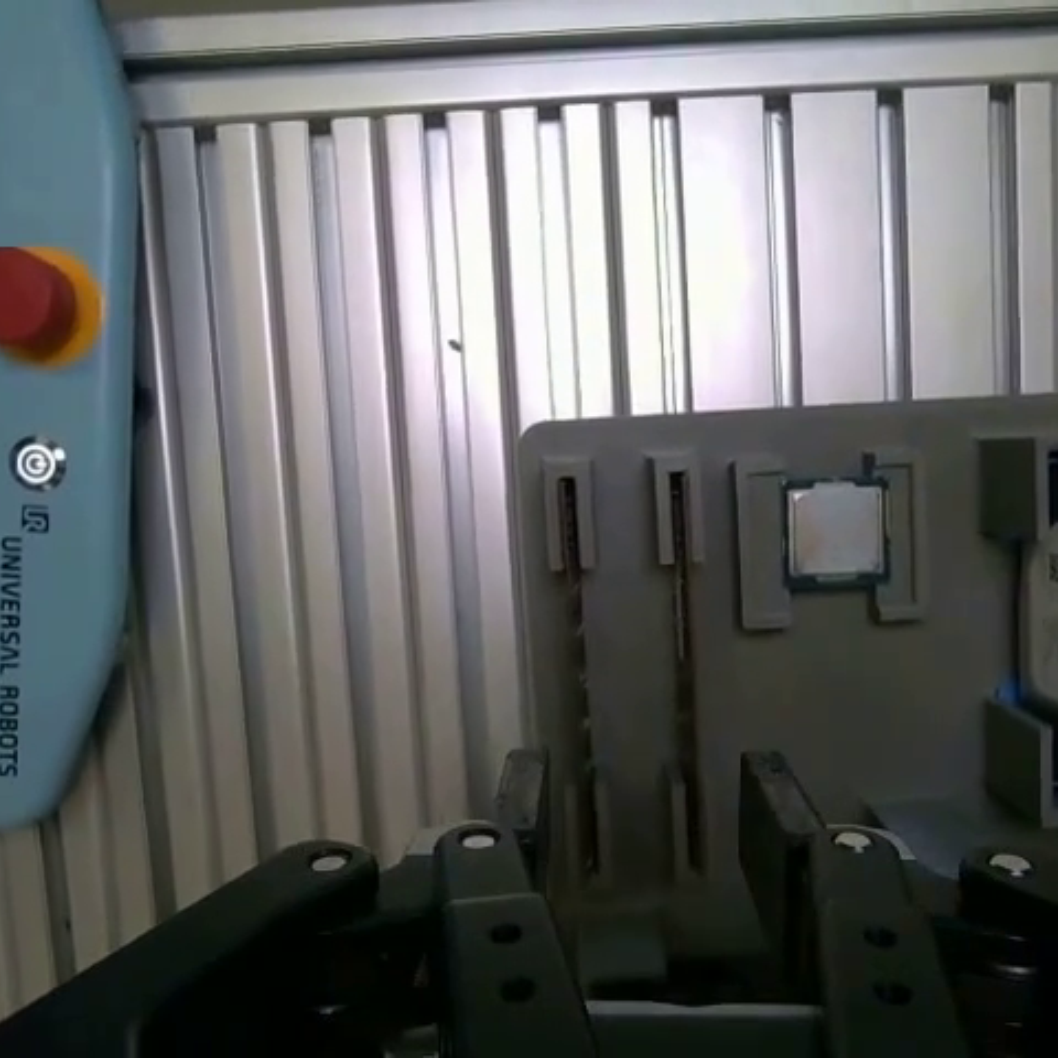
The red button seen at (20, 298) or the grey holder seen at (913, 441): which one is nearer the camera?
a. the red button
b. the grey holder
a
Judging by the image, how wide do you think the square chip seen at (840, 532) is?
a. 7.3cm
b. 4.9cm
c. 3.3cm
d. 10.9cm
c
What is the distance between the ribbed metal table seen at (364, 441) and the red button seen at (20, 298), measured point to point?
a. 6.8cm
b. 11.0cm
b
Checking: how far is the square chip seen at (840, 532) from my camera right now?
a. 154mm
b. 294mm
b
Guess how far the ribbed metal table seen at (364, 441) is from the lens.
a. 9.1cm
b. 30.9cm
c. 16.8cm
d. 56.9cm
b
